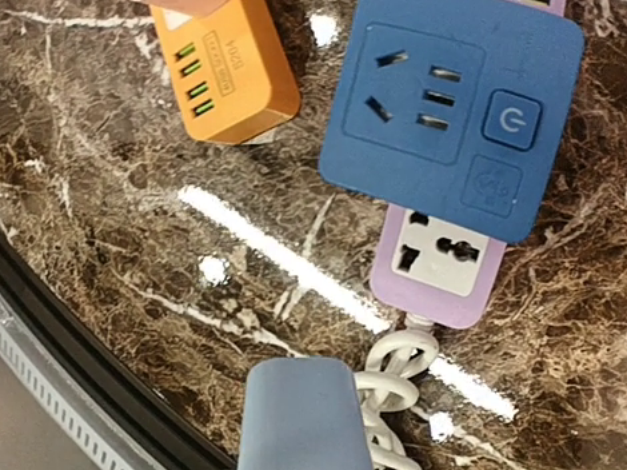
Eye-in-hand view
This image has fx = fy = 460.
Along the camera's viewing axis, the spot at pixel [171, 254] is 264 mm out.
The camera's distance to the spot at pixel [452, 257] comes out to 171 mm.
In camera coordinates, the spot at pixel [532, 208] has a depth of 103 mm.
In camera coordinates, the spot at pixel [375, 66] has a depth of 112 mm.
The spot at pixel [163, 407] is more remote from the camera than the spot at pixel [422, 142] by 178 mm.
The spot at pixel [431, 343] sits 190 mm from the camera.
